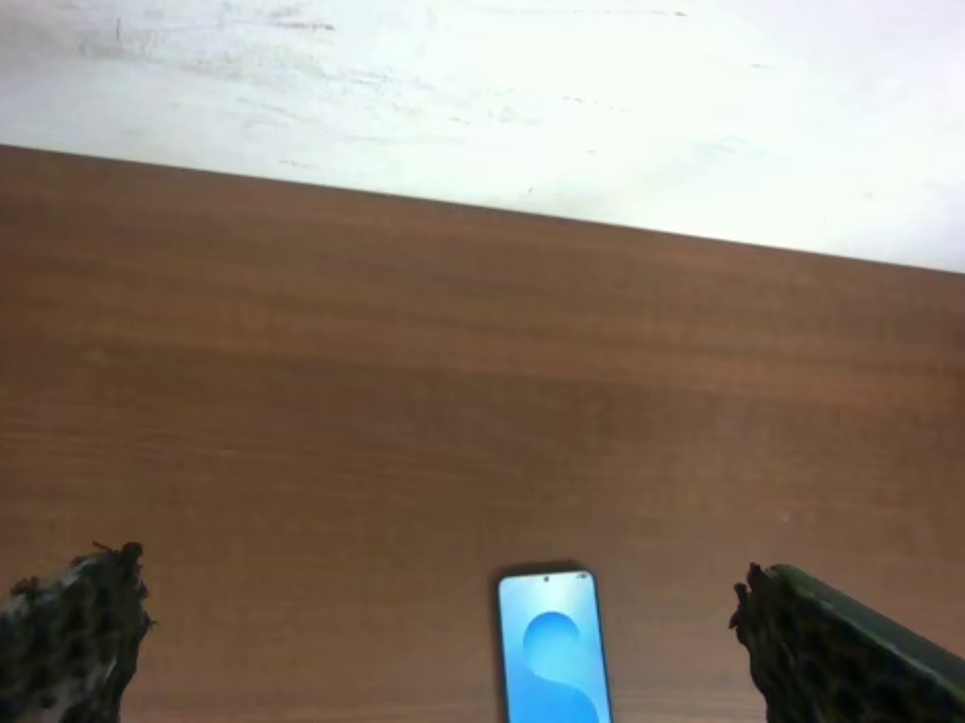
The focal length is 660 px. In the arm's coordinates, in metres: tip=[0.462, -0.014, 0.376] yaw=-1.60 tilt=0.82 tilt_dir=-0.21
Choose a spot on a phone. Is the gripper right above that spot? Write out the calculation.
Phone: at (549, 625)
Spot straight below the gripper: (345, 592)
Gap right in the image ≈ 0.146 m
Gap up in the image ≈ -0.021 m
Image right, in the arm's axes = (cos(yaw), sin(yaw)) = (cos(-1.60), sin(-1.60)) = (-0.029, -1.000)
Image up, in the arm's axes = (-sin(yaw), cos(yaw)) = (1.000, -0.029)
Move = gap right * image right + gap up * image up = 0.146 * (-0.029, -1.000) + (-0.021) * (1.000, -0.029) = (-0.025, -0.145) m
Target = tip + move = (0.462, -0.014) + (-0.025, -0.145) = (0.437, -0.159) m
Distance to move = sqrt((-0.025)^2 + (-0.145)^2) = 0.147 m
Lined up (within 0.02 m)? 0.147 >= 0.02, so no
